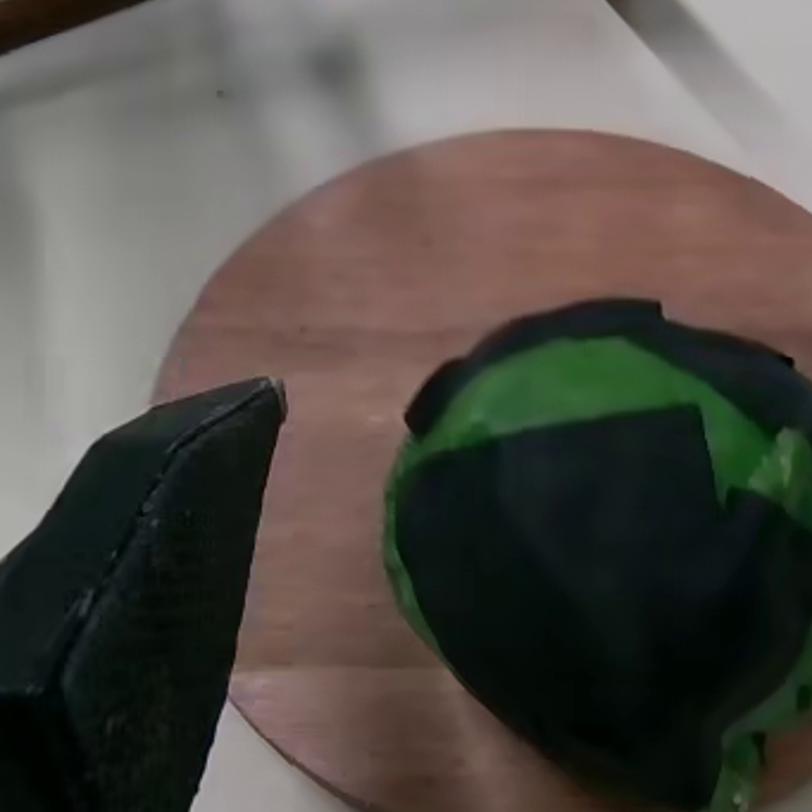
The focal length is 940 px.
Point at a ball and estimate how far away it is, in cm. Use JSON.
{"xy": [629, 546], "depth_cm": 9.4}
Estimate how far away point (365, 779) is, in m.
0.128
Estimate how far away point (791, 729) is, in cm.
12.9
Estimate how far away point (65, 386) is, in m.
0.179
